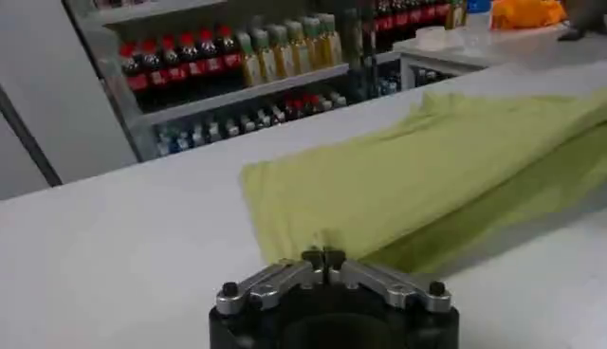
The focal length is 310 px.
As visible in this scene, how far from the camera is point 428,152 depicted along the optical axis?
428 mm

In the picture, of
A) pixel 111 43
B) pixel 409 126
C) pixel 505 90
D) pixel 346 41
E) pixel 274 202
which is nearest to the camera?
pixel 274 202

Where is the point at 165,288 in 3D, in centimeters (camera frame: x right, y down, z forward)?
(-13.4, 10.6, 30.1)

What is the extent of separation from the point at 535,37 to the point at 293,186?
96.1 cm

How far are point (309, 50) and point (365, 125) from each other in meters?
0.868

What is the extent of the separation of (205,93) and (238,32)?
0.966 feet

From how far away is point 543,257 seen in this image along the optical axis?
255 millimetres

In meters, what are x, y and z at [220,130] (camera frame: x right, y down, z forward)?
(-0.375, -0.215, 1.398)

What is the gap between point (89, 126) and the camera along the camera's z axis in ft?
5.495

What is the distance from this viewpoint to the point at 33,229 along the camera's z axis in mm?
454

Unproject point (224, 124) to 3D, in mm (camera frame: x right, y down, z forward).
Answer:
(-370, -248, 1444)

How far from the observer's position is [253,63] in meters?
1.255

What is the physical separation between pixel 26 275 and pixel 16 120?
1.718 meters

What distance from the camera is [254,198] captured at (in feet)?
1.327

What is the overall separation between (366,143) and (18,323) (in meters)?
0.454

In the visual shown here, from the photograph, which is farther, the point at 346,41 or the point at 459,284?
the point at 346,41

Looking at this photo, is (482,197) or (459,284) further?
(482,197)

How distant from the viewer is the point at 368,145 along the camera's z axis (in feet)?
1.569

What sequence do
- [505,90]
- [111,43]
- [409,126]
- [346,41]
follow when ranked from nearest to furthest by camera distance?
1. [409,126]
2. [505,90]
3. [111,43]
4. [346,41]

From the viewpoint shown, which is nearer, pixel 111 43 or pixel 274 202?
pixel 274 202

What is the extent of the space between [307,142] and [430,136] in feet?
0.646

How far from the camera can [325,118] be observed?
633 millimetres

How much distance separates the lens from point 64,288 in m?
0.328
